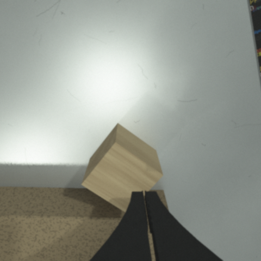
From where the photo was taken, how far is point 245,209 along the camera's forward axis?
169 mm

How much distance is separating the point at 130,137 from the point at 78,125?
0.03 meters

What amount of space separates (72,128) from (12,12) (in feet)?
0.24

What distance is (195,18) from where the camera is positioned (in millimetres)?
126

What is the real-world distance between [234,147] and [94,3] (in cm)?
12.0

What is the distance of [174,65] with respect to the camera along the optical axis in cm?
13.4

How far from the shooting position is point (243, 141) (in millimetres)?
151

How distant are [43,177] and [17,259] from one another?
0.05 metres

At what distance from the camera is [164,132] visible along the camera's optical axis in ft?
0.48

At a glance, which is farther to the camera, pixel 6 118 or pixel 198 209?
pixel 198 209

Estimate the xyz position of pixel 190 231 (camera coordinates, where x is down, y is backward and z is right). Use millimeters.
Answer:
(76, -175, 44)

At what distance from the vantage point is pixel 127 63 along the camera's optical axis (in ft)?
0.44

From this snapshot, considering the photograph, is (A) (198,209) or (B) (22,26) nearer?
(B) (22,26)

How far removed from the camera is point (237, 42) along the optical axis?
130mm

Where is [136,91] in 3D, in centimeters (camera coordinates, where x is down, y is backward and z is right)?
(-2.3, -13.9, 0.4)

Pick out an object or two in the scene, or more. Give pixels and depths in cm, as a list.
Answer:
- block (122,167): 12.1 cm

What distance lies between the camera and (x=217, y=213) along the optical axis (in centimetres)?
17.0
